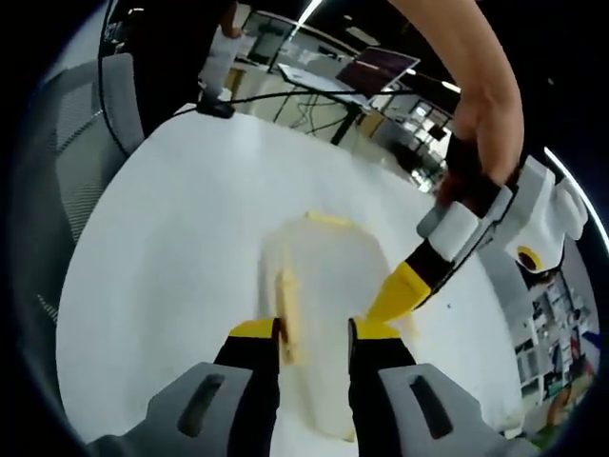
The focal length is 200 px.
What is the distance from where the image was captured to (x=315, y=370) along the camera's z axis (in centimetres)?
15.6

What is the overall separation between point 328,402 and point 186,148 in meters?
0.391

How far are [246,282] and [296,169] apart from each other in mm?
244

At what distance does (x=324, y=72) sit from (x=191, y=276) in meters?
5.730

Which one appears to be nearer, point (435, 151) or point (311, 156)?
point (311, 156)

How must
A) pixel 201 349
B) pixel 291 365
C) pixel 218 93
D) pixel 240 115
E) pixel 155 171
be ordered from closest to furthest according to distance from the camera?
pixel 201 349
pixel 291 365
pixel 155 171
pixel 240 115
pixel 218 93

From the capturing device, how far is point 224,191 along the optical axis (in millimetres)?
245

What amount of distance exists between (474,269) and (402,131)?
4869 millimetres

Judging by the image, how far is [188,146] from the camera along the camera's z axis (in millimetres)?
268

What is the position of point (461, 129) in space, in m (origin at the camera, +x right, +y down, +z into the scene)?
(0.124, -0.085, 0.117)

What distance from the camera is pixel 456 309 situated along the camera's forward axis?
0.335 metres

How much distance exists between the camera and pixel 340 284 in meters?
0.238

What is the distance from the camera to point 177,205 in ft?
0.641

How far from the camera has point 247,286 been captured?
0.600 ft

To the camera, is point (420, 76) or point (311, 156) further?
point (420, 76)

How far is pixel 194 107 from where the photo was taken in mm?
361

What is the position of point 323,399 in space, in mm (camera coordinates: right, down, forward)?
(10, 154, 138)
